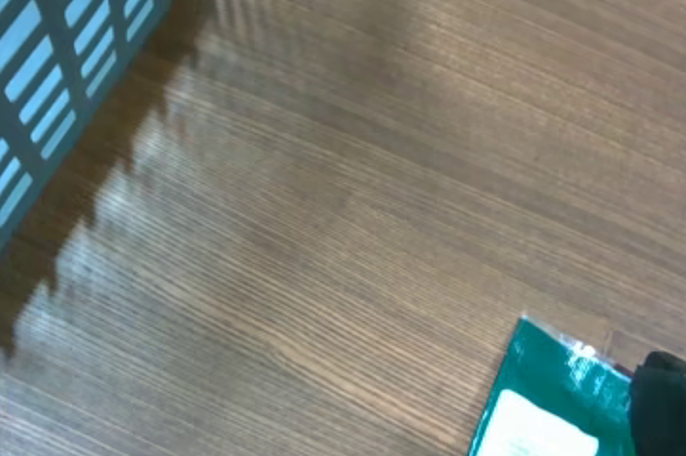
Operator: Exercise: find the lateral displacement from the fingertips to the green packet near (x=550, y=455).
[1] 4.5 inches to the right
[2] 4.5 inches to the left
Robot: 1
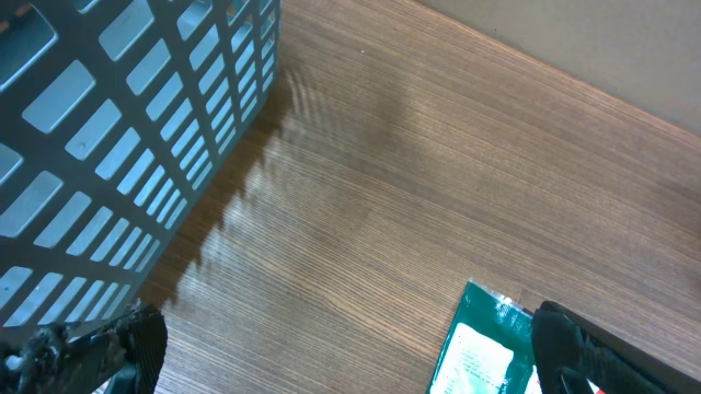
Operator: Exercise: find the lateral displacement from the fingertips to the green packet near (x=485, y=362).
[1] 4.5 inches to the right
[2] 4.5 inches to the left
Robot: 1
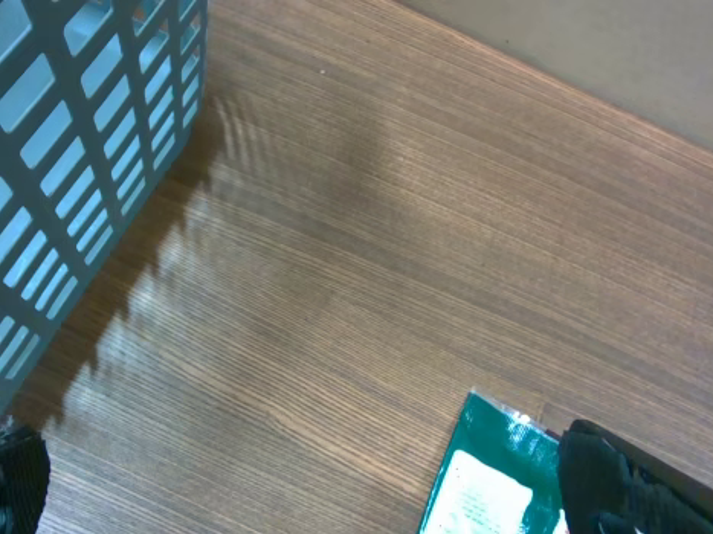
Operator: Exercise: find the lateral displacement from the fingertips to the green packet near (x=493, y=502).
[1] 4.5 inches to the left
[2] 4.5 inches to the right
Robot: 2
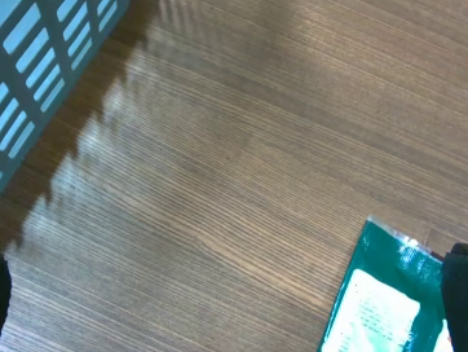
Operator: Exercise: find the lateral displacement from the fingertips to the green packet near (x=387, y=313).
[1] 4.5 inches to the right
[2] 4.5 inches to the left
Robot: 1
